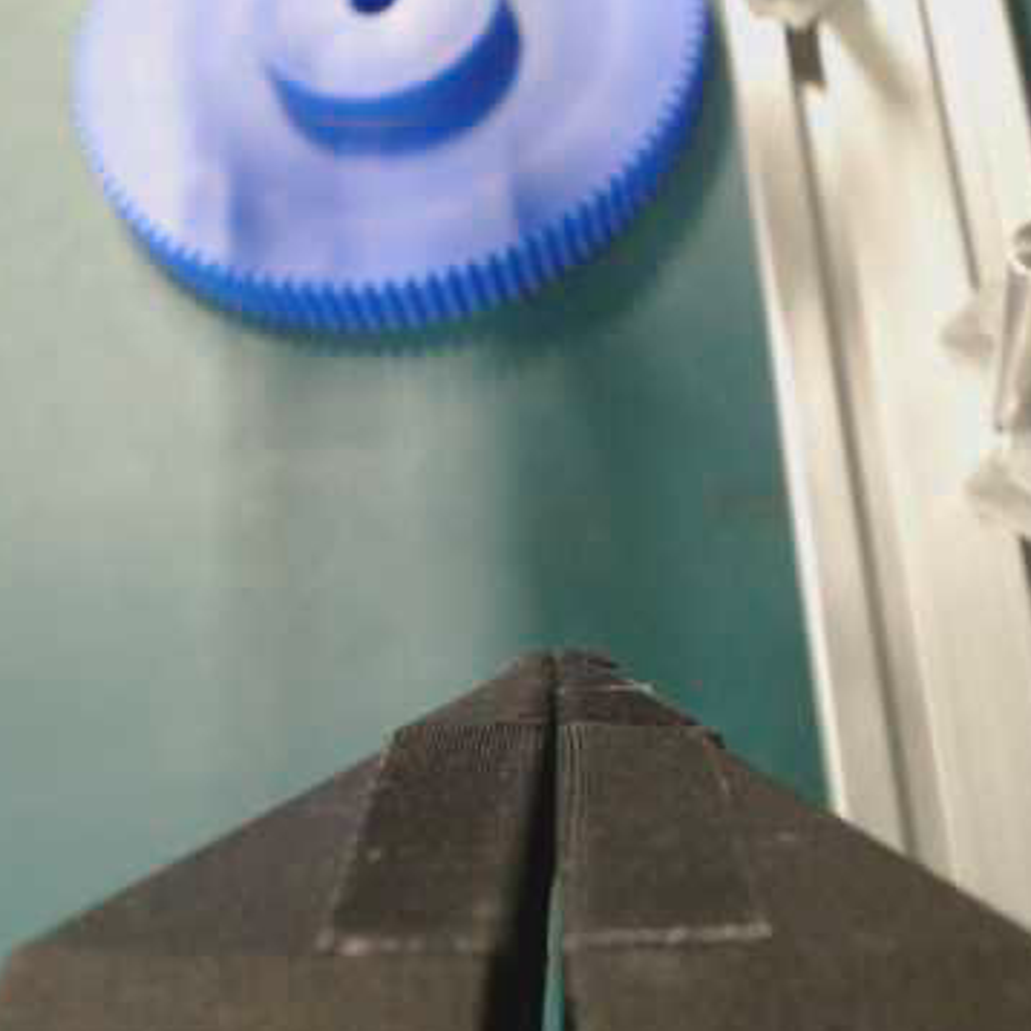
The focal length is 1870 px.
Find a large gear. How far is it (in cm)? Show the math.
Pixel: (352, 136)
Endpoints: (82, 136), (686, 136)
Apparent size = 686 - 82 = 604 px
Actual size ≈ 14.2 cm
Depth = focal length · actual size / apparent size = 1870 · 14.2 / 604 = 44.0 cm
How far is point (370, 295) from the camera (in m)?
0.413
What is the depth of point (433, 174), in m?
0.415
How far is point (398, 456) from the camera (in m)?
0.408
